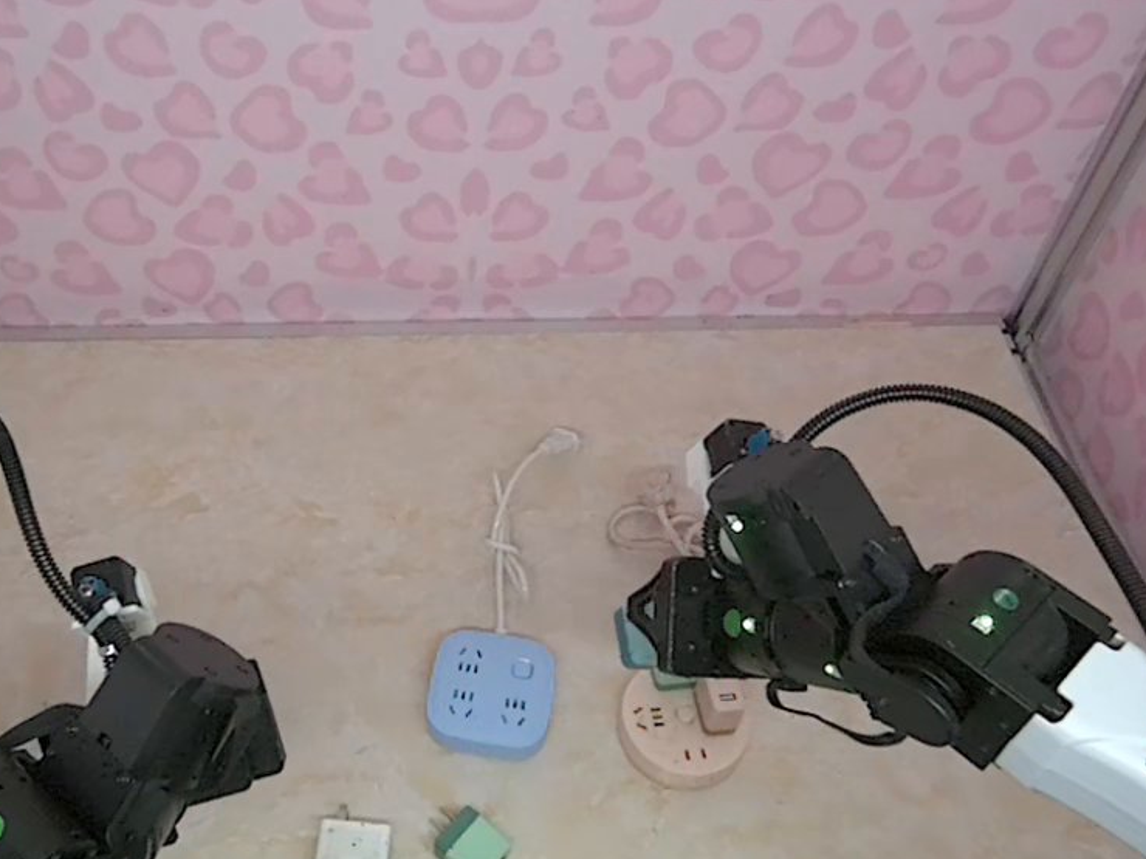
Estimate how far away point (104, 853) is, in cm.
51.4
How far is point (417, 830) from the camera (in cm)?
89.1
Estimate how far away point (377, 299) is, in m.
1.241
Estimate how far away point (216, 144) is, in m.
1.092
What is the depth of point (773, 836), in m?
0.887
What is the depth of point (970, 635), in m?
0.492
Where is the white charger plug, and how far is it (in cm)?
(349, 853), 85.3 cm
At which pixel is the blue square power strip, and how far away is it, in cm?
(496, 692), 93.5 cm
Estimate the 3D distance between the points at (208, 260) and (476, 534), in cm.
41.0
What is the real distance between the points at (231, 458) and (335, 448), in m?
0.102
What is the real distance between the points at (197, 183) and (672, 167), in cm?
46.2
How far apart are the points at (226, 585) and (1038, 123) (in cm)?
86.5
